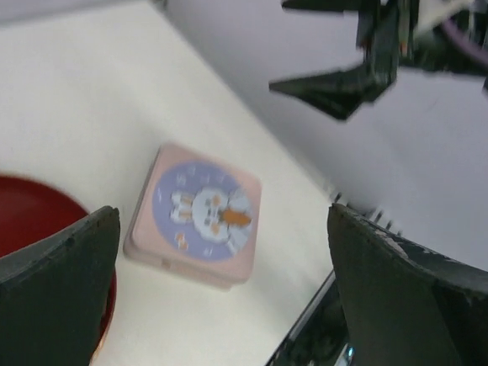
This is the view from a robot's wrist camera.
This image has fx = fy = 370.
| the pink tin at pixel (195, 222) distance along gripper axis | 0.192 metres |
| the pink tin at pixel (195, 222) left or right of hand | Left |
